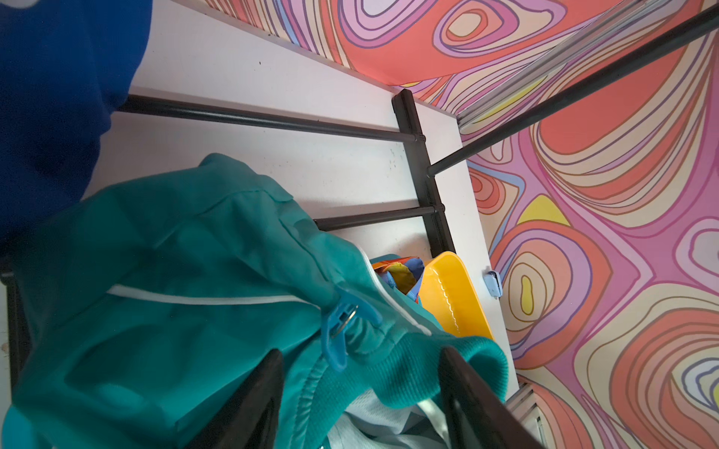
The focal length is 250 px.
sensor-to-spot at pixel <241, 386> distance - 2.9 inches
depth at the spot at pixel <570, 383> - 23.1 inches
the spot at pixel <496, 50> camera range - 23.3 inches
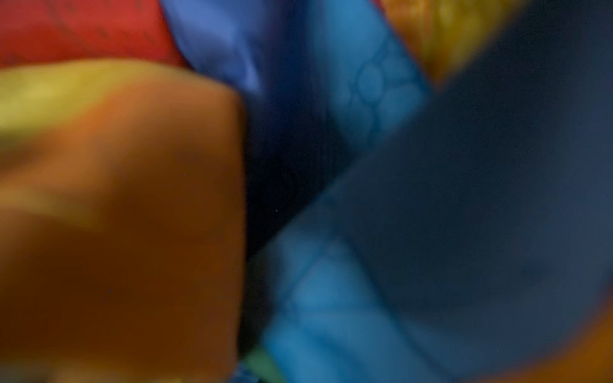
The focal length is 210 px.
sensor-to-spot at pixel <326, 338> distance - 2.3 inches
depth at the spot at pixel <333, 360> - 2.3 inches
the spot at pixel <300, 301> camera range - 2.4 inches
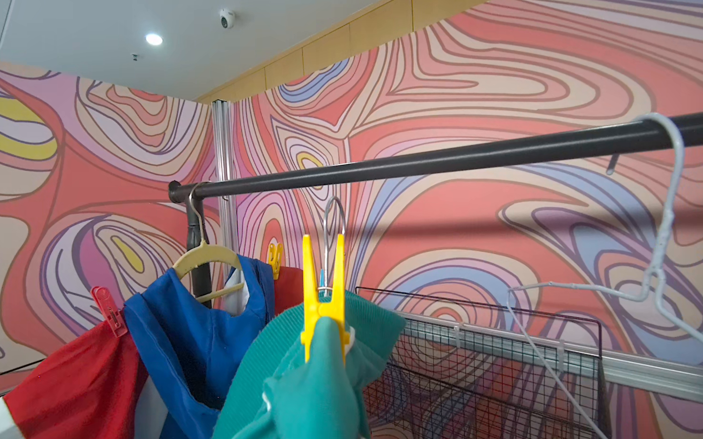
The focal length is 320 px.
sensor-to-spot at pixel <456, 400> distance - 23.2 inches
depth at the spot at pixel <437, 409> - 23.9 inches
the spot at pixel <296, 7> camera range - 82.6 inches
